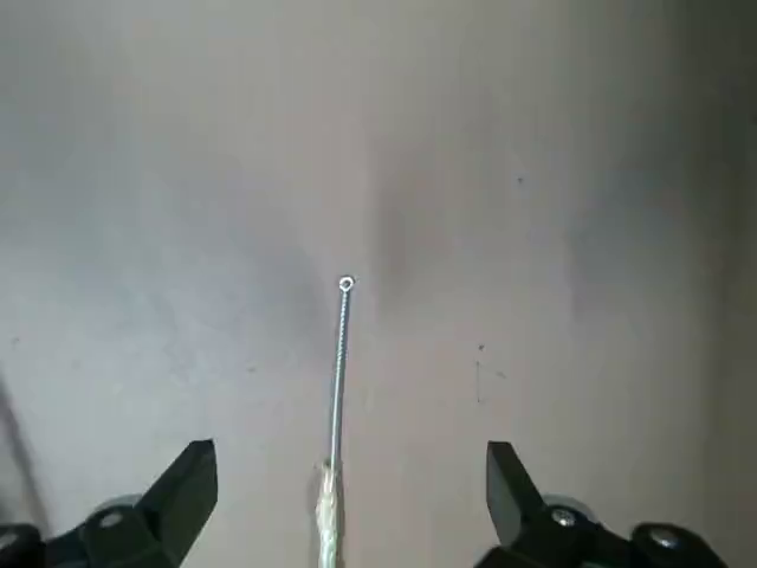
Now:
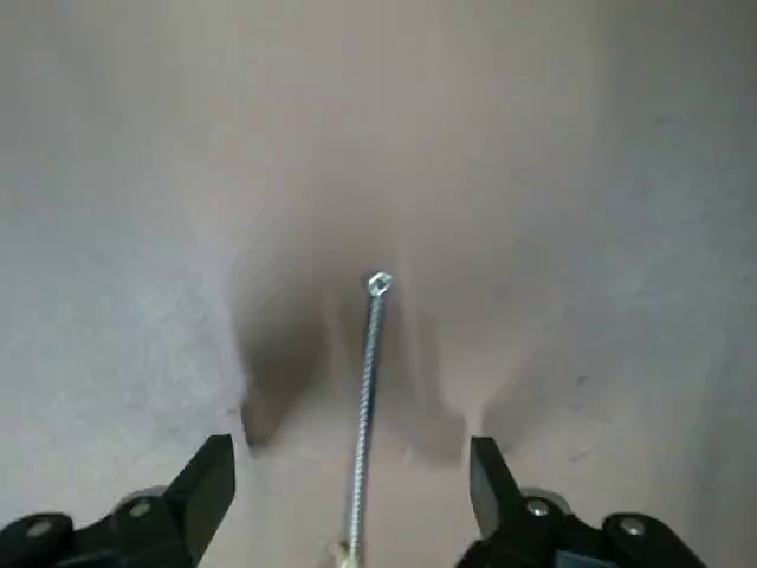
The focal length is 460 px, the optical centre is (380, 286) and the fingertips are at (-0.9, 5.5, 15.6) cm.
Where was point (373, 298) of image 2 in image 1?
[343, 292]
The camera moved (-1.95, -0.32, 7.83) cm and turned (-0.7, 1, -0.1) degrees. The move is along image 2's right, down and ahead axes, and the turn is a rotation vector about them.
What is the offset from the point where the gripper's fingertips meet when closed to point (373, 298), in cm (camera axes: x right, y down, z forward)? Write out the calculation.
In image 1: (343, 292)
Lens distortion: small
With the camera's turn undone = (343, 292) rotated by (0.7, -1, 0.1) degrees = (335, 286)
Shift in x = 335 − 373 = -38 px
Pixels from centre = 335 − 380 = -45 px
Depth = (focal length × move right − pixels from centre × move ahead) ÷ shift = (460 × (-1.95) − (-45) × 7.83) ÷ (-38) = (-897 − (-352.35)) ÷ (-38) = -544.65 ÷ (-38) = 14.3 cm
Right of the camera = (x − centre x) × depth ÷ focal length = (373 − 380) × 14.3 ÷ 460 = -0.2 cm
Down from the camera = (y − centre y) × depth ÷ focal length = (298 − 286) × 14.3 ÷ 460 = 0.4 cm
Offset = (right, down, depth) − fingertips = (-0.2, 0.4, 14.3) − (-0.9, 5.5, 15.6) = (0.7, -5.1, -1.3) cm
Between the fingers? no
